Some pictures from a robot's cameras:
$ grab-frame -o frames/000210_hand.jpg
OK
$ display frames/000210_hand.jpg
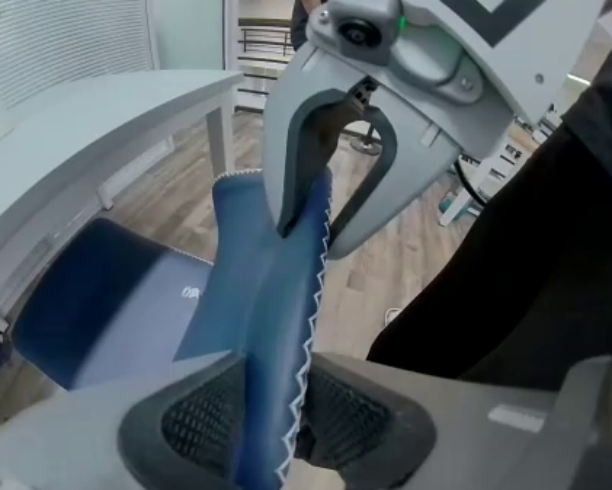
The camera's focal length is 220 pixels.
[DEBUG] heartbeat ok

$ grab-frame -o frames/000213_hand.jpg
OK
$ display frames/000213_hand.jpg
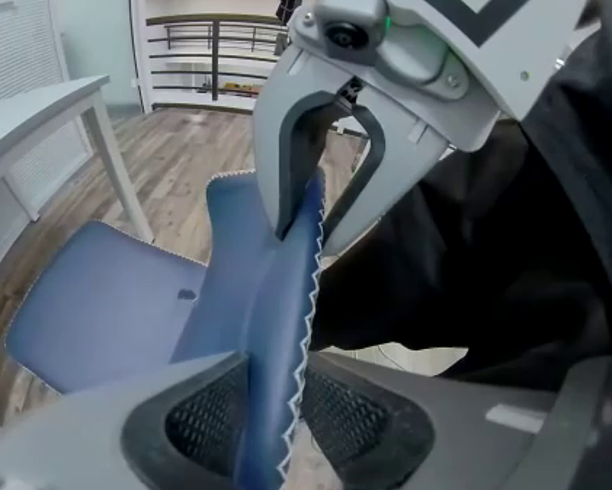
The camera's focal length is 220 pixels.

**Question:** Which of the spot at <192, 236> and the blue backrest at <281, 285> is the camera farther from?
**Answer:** The spot at <192, 236>.

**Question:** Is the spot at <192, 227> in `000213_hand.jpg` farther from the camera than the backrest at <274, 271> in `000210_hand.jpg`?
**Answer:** Yes.

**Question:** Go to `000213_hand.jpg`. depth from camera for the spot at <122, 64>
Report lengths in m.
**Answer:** 1.222 m.

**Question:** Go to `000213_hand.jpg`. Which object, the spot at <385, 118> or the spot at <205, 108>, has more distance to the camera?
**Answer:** The spot at <205, 108>.

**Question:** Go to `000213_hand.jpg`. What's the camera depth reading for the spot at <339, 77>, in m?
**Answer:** 0.091 m.

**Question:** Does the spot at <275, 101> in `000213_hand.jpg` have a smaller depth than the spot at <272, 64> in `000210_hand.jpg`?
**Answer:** Yes.

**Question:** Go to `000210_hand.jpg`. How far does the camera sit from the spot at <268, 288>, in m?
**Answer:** 0.122 m.

